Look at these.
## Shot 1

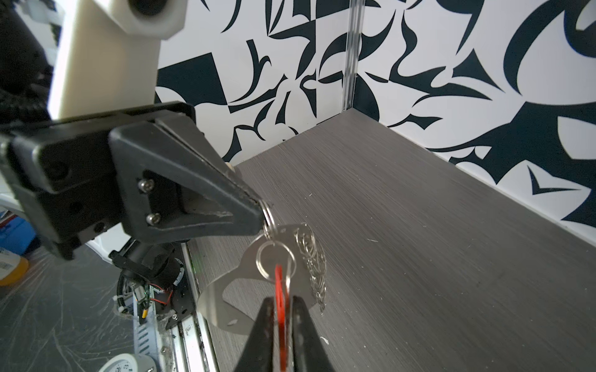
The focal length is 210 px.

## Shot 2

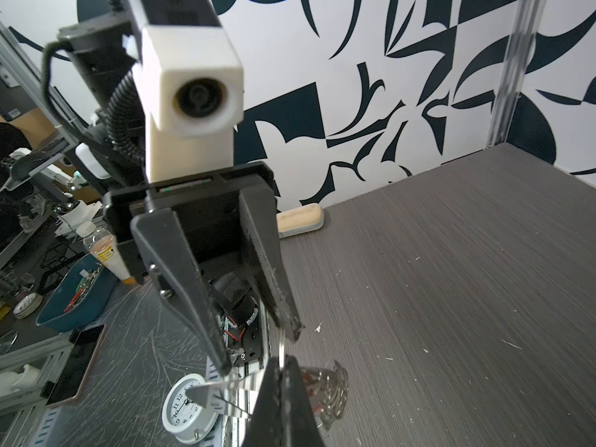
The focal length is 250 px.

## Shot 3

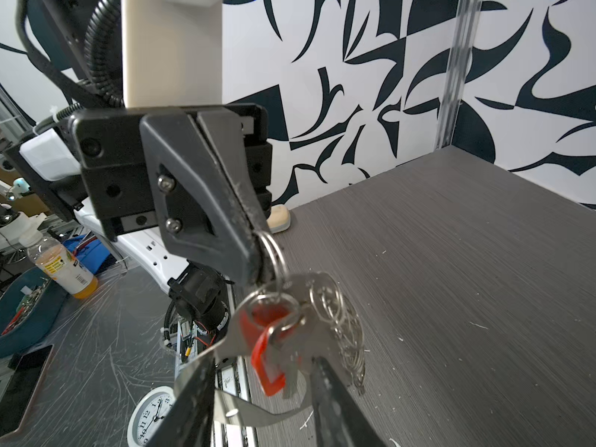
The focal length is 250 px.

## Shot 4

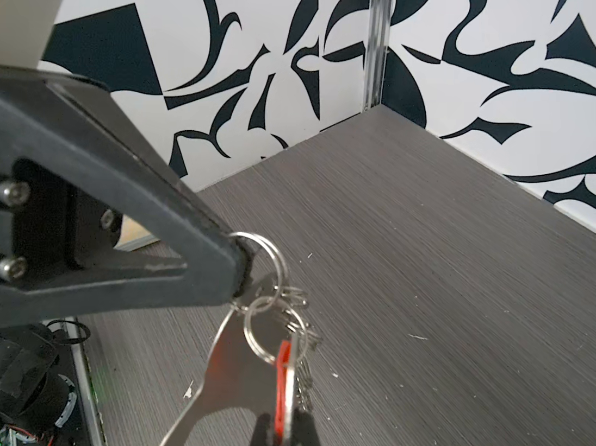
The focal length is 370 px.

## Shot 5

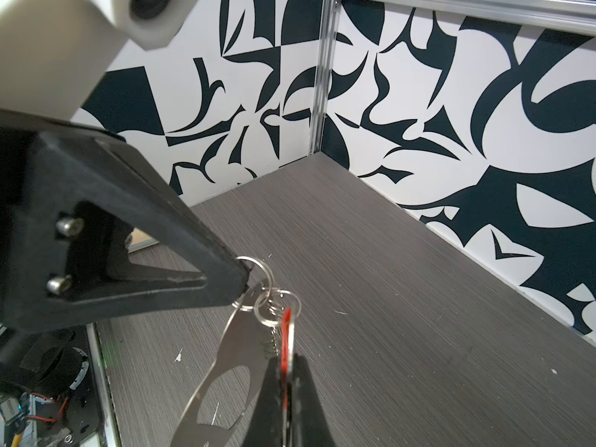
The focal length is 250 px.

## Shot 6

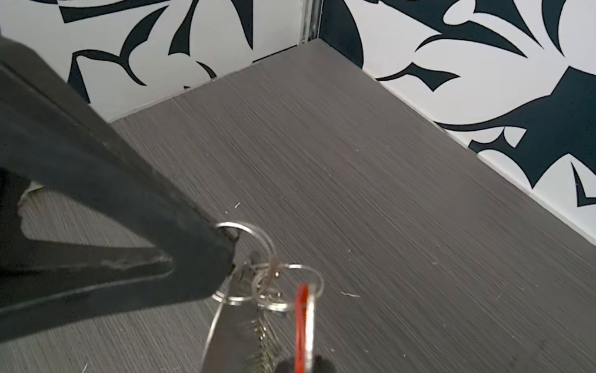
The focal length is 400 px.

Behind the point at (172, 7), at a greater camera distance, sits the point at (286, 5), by 153 mm.
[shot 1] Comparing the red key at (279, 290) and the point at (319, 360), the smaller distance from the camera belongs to the point at (319, 360).
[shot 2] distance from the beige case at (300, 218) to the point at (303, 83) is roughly 305 mm
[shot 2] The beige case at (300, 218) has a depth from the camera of 661 mm.
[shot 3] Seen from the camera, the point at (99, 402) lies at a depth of 405 mm.
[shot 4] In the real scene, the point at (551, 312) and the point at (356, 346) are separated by 259 mm, point to point.
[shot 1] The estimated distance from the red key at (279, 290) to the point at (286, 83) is 710 mm.
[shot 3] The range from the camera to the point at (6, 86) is 414 mm.
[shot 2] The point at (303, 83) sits 592 mm from the camera.
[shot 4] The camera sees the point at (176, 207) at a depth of 97 mm.
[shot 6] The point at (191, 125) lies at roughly 637 mm from the camera.
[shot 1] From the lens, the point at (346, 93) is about 827 mm away.
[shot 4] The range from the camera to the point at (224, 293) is 101 mm.
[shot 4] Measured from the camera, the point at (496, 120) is 667 mm away.
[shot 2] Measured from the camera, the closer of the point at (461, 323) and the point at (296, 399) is the point at (296, 399).
